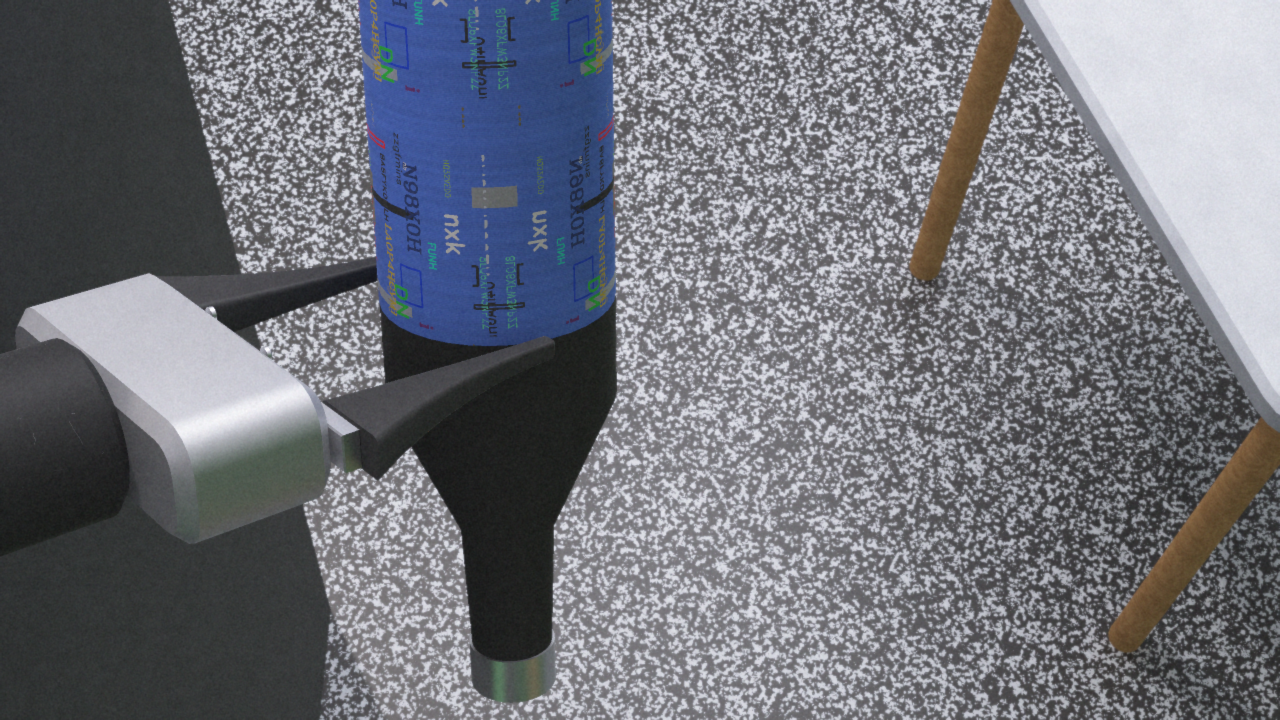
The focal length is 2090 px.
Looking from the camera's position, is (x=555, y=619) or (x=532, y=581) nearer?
(x=532, y=581)

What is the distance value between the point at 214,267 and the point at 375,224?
50.7cm

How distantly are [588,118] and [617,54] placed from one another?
138.7cm

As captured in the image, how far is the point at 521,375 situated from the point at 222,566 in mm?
603

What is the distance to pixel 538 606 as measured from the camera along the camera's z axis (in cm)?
71.7

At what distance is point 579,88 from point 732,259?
50.60 inches

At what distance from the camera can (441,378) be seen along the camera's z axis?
0.613 metres

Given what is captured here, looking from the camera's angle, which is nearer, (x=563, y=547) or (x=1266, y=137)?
(x=1266, y=137)

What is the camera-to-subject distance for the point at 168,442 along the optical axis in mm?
559

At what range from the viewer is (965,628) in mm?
1748

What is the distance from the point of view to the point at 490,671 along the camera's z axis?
727 mm

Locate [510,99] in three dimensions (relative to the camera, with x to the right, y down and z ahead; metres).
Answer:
(-0.037, -0.075, 0.606)

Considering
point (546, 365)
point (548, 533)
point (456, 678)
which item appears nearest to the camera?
point (546, 365)

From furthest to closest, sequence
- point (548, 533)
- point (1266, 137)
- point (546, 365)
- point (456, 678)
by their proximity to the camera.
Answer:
point (456, 678), point (1266, 137), point (548, 533), point (546, 365)

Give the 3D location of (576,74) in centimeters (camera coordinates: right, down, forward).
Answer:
(-1.9, -8.4, 61.4)

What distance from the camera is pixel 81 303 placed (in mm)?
628

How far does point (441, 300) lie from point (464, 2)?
3.75 inches

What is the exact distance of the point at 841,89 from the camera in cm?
198.6

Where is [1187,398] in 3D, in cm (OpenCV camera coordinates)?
(48.4, 3.4, 185.3)

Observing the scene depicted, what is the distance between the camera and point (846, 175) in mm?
1943

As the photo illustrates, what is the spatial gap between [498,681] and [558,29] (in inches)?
9.55

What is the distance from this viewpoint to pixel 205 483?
1.842 ft

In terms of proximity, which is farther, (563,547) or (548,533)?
(563,547)
